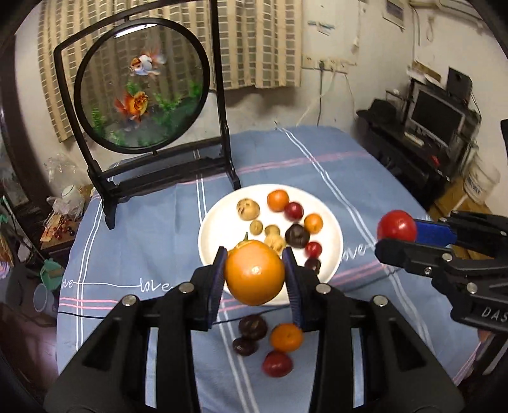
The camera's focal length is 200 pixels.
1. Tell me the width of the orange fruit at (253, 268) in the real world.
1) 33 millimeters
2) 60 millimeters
1)
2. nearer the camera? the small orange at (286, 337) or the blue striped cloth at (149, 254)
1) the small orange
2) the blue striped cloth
1)
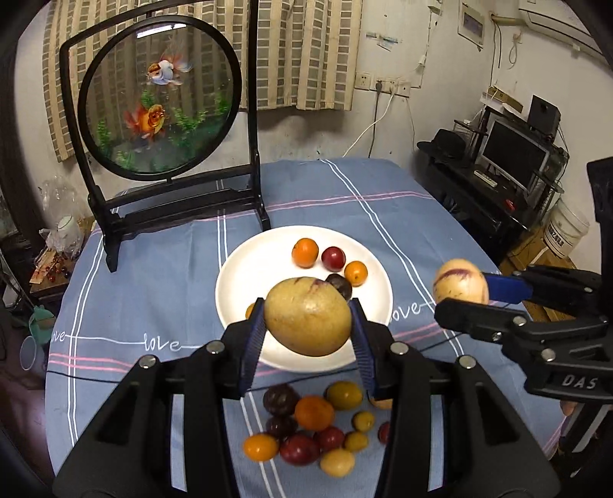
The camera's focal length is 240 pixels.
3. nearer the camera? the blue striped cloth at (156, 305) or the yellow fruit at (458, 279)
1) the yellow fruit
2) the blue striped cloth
1)
